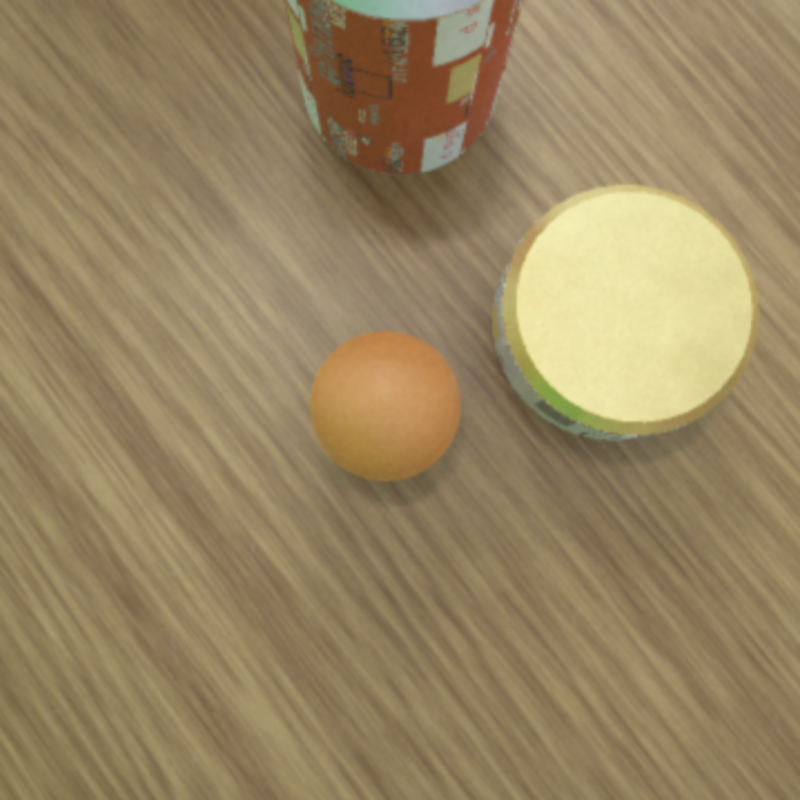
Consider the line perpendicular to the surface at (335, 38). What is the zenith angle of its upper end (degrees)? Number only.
90
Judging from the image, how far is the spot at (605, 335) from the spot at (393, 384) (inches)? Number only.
2.9
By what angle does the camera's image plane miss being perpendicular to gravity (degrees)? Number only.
6
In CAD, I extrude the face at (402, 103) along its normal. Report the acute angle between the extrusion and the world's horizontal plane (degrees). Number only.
0
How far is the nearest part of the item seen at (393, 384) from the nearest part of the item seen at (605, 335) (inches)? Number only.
0.8
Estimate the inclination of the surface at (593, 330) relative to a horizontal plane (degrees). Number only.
0
